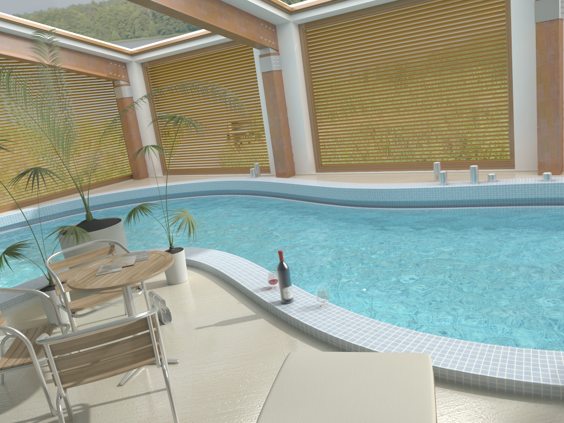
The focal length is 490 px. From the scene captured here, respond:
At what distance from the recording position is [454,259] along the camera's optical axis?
5.27 m

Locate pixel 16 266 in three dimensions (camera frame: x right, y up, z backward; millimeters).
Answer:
(-4035, -832, -7416)

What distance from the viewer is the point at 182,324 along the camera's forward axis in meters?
4.01

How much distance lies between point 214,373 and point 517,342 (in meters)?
2.18

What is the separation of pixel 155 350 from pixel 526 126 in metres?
6.99

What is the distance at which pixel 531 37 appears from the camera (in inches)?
284

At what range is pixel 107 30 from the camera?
1708 centimetres

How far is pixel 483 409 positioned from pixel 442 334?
1291 mm

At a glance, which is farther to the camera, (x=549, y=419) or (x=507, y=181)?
(x=507, y=181)

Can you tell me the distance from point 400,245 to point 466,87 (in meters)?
3.93

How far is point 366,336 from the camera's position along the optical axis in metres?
3.24

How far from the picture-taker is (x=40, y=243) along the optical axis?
8655 millimetres

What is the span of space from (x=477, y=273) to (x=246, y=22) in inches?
255

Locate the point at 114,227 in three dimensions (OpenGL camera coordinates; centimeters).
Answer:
(-172, -16, -503)

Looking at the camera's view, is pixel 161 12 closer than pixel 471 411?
No

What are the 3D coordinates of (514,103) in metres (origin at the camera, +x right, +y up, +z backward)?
(3.61, 1.68, -7.60)

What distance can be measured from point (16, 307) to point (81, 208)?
21.2 feet

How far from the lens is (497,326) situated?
12.4 ft

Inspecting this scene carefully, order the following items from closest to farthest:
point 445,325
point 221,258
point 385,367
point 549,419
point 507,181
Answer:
point 385,367 → point 549,419 → point 445,325 → point 221,258 → point 507,181

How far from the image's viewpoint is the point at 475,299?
4289mm

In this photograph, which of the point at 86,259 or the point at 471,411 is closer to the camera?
the point at 471,411

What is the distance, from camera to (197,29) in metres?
17.5

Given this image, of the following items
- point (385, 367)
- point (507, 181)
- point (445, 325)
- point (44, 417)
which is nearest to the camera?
point (385, 367)
